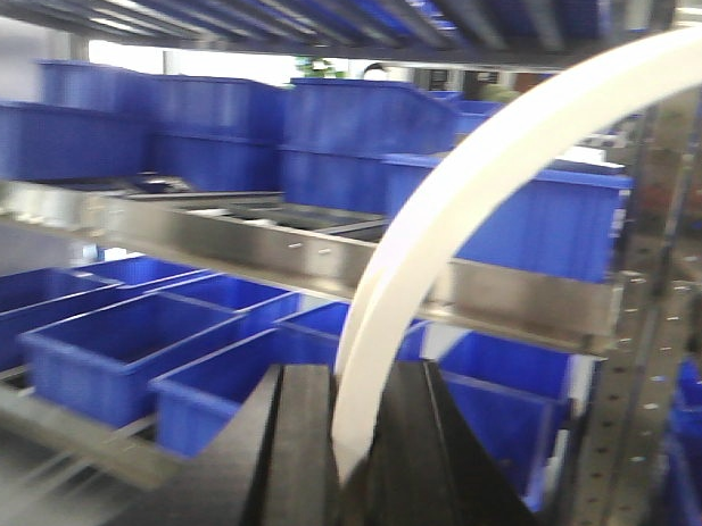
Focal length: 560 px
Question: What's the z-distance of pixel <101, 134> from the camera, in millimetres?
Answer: 1447 mm

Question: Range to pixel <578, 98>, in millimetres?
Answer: 78 mm

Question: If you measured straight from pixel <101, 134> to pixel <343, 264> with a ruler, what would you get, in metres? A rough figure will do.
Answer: 0.87 m

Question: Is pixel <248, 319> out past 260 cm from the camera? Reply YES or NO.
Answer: NO

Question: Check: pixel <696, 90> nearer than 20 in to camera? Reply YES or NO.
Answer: NO

